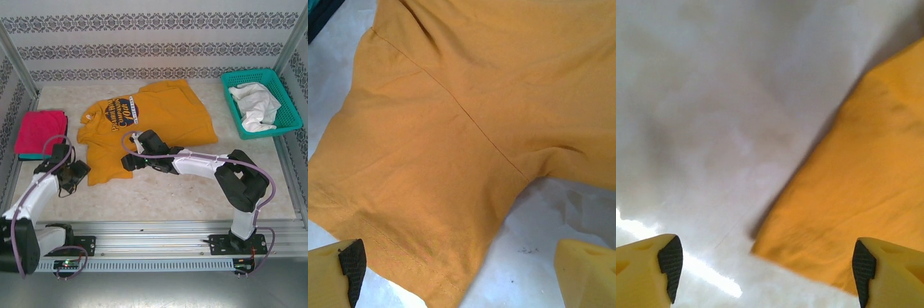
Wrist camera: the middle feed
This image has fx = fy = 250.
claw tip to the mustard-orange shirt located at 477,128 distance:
0.111 m
